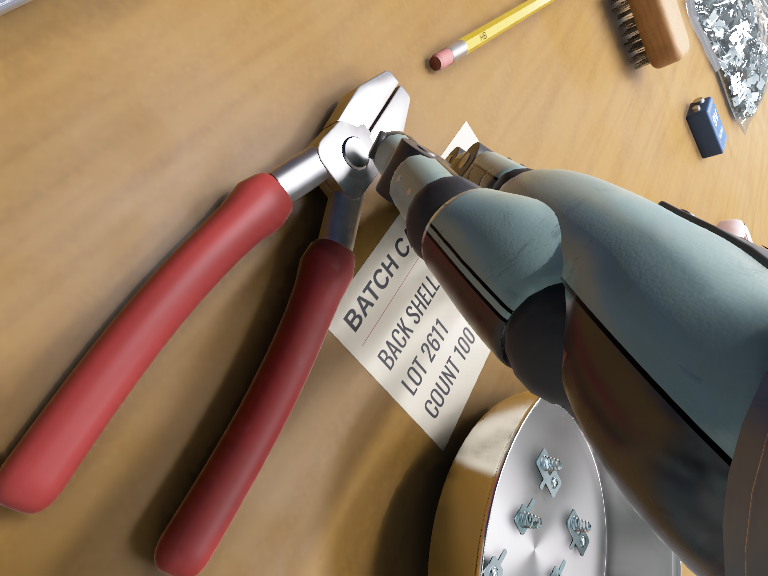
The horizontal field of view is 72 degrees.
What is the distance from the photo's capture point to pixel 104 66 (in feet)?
0.465

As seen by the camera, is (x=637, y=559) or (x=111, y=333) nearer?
(x=111, y=333)

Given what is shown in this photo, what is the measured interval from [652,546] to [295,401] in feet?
0.663

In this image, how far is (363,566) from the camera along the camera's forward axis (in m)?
0.177

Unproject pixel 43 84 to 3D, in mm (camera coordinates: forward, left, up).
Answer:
(131, 85, 51)

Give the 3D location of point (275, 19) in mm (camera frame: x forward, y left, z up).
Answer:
(181, 37, 92)

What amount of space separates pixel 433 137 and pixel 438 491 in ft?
0.481

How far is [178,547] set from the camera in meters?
0.128

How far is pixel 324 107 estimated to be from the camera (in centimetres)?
19.1

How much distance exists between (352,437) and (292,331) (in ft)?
0.159

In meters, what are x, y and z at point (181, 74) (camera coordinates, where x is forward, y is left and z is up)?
(0.156, 0.060, 0.063)

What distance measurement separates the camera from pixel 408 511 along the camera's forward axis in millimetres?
194

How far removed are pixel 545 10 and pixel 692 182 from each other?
0.230 metres

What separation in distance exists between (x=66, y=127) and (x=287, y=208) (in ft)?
0.195

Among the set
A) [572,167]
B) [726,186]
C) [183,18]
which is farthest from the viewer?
[726,186]

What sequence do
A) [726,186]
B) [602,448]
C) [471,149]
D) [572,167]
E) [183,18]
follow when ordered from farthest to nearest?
1. [726,186]
2. [572,167]
3. [471,149]
4. [183,18]
5. [602,448]

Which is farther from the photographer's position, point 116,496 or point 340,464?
point 340,464

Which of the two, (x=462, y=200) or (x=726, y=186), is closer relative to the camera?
(x=462, y=200)

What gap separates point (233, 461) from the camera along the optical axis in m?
0.139

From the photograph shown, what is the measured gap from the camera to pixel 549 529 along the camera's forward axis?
0.230 m

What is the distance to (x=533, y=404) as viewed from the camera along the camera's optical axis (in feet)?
0.599

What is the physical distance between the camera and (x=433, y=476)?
20.4cm
